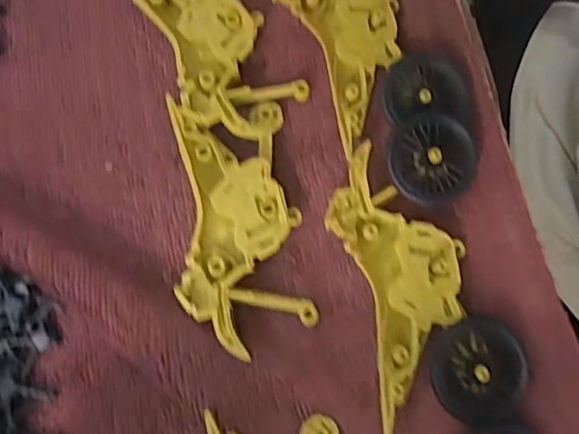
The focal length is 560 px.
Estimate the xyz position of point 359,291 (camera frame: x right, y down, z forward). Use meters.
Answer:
(0.029, 0.029, 0.236)

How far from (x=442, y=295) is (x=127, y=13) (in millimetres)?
189

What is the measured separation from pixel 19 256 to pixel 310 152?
124 mm

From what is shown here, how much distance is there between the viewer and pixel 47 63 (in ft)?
0.849

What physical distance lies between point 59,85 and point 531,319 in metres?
0.226

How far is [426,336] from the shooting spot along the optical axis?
22.4 cm

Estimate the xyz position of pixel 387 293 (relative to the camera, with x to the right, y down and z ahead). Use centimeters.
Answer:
(3.9, 2.9, 22.6)

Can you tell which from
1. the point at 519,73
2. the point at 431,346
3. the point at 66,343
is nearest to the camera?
the point at 431,346

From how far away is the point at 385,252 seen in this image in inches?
9.12

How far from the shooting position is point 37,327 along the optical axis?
0.800ft

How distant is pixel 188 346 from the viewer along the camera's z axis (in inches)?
9.04

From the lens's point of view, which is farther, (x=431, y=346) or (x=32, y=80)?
(x=32, y=80)

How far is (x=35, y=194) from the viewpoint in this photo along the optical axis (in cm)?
25.3

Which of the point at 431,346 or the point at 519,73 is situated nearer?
the point at 431,346

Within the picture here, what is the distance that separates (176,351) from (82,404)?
46 millimetres

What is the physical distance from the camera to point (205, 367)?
229mm

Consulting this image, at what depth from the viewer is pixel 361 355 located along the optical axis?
23.2 cm

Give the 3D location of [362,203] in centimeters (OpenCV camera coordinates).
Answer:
(3.0, -0.6, 22.9)

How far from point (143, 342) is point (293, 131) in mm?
104

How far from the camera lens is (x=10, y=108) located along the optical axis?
258 mm

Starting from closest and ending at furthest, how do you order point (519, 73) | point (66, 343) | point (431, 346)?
point (431, 346)
point (66, 343)
point (519, 73)

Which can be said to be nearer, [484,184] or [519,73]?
[484,184]

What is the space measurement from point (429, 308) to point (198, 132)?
119mm
